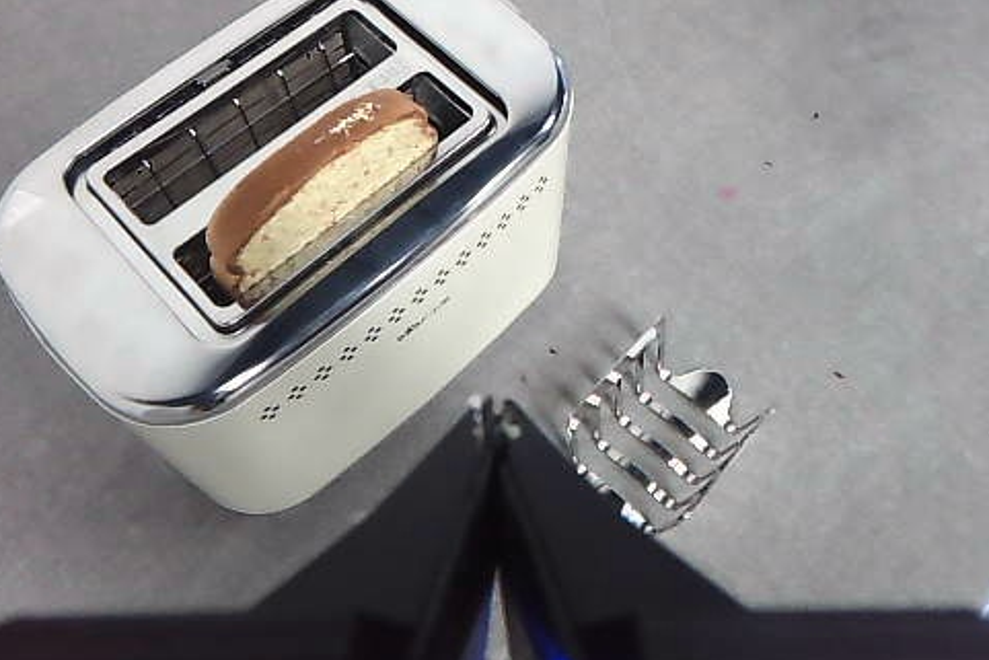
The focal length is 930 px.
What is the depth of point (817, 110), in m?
0.636
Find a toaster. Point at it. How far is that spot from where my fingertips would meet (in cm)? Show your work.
Where the fingertips would meet: pixel (493, 432), depth ≈ 13.3 cm
Toaster: pixel (297, 348), depth ≈ 37.0 cm
Ahead = object depth - fingertip depth = 37.0 - 13.3 = 23.7 cm
Right of the fingertips ≈ -7.8 cm
Down from the fingertips ≈ 1.5 cm
Distance = √(ahead² + right² + down²) = √(23.7² + (-7.8)² + 1.5²) = 25.0 cm
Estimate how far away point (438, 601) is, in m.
0.084
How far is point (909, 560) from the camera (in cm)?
49.4
